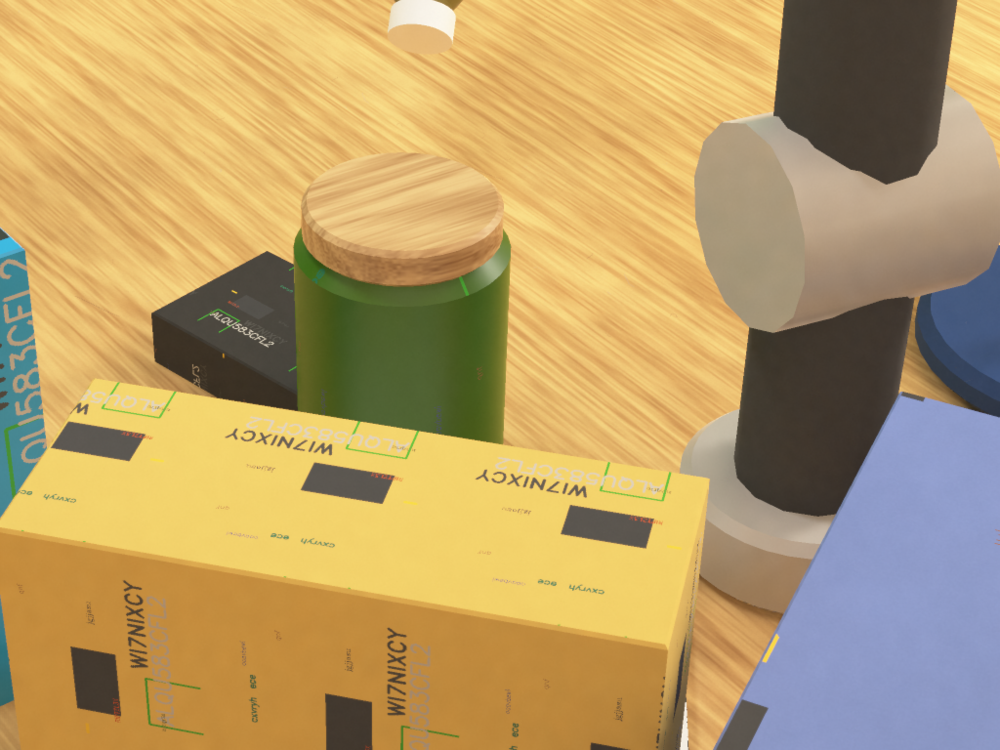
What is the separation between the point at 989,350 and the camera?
0.919 m

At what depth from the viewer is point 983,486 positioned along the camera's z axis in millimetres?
527

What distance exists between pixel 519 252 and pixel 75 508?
1.764 feet

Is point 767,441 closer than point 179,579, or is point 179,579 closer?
point 179,579

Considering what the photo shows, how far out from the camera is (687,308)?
971 millimetres

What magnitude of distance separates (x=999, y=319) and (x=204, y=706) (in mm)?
536

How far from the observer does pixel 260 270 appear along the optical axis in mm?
937

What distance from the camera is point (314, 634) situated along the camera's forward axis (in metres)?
0.474

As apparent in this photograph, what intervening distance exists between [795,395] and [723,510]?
0.182 ft

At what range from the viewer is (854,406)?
0.770m

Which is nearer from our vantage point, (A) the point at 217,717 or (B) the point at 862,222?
(A) the point at 217,717

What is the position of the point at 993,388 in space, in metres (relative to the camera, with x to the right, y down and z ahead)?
(0.205, 0.005, 0.900)

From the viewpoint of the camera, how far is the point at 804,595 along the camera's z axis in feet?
1.613

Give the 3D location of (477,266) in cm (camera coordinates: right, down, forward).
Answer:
(-0.8, -3.9, 77.3)

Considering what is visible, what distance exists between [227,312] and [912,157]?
0.319m

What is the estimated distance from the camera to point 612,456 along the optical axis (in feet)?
2.887

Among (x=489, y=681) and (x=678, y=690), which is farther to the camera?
(x=678, y=690)

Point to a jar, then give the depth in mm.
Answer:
(403, 296), 766 mm
